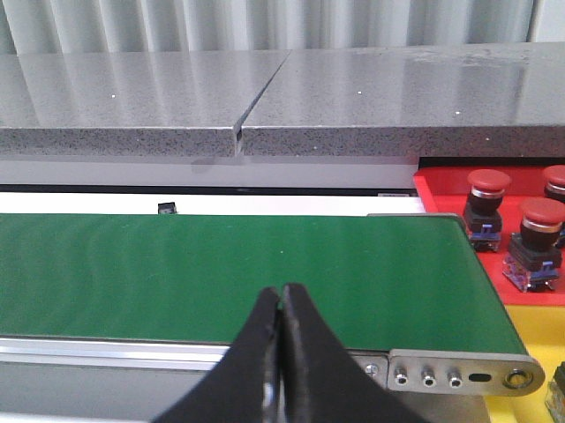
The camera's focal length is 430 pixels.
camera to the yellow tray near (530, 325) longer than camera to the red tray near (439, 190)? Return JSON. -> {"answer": false}
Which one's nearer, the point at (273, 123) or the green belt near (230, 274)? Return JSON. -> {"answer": "green belt near (230, 274)"}
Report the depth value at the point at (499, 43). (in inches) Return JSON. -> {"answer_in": 40.7}
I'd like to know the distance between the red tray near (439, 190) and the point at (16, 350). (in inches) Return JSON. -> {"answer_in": 18.1}
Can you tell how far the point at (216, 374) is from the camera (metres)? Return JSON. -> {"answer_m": 0.074}
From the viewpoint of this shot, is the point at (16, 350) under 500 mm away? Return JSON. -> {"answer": true}
